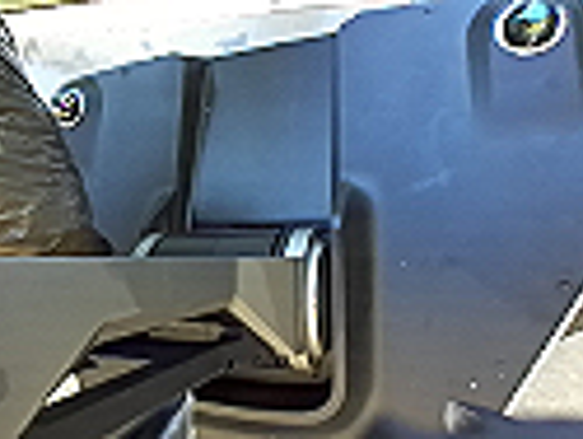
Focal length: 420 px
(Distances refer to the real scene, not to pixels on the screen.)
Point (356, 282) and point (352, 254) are 27 millimetres apart.
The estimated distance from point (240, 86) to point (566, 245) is 405 millimetres.
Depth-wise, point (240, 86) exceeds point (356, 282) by 159 millimetres.
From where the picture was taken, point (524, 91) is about 396 millimetres away.
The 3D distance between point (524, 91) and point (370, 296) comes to 233 millimetres.
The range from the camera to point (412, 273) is 390 millimetres.
